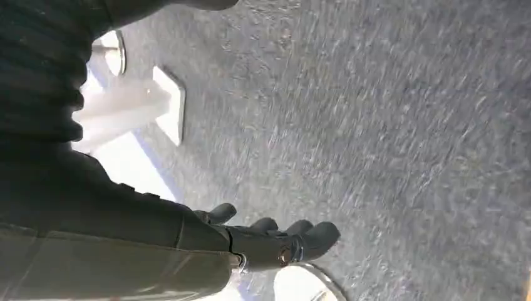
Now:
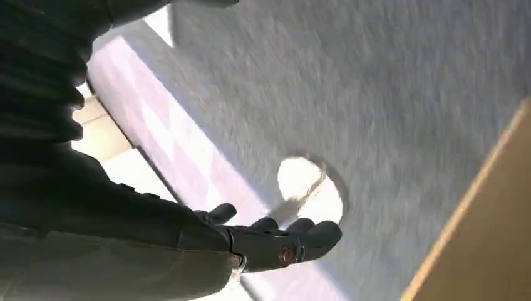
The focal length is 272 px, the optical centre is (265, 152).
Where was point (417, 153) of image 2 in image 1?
[429, 273]
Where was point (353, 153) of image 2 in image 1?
[357, 269]
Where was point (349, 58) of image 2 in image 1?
[349, 168]
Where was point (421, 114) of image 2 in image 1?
[428, 229]
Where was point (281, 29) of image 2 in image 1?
[284, 137]
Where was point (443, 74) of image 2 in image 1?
[445, 189]
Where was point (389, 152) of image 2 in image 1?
[397, 270]
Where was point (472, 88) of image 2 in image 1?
[478, 205]
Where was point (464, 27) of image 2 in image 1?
[459, 147]
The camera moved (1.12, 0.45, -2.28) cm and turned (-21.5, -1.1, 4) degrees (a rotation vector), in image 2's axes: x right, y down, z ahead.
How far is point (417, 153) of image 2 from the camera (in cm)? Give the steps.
Same point in image 1: (429, 273)
Lens distortion: small
With the camera's turn undone = (429, 273) rotated by (21.5, 1.1, -4) degrees = (427, 154)
Shift in x = 427 - 417 = 10 px
Pixels from centre = 427 - 265 = 162 px
Depth = (focal length · move right - pixels from centre · move ahead) / shift = (272 · 1.12 - 162 · (-2.28)) / 10 = (304.64 - (-369.36)) / 10 = 674 / 10 = 67.4 cm
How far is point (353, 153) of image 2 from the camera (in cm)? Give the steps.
Same point in image 1: (357, 269)
Lens distortion: small
With the camera's turn undone = (357, 269) rotated by (21.5, 1.1, -4) degrees = (359, 155)
Shift in x = 359 - 353 = 6 px, too small to triangulate
Depth by eye ≈ 83.1 cm
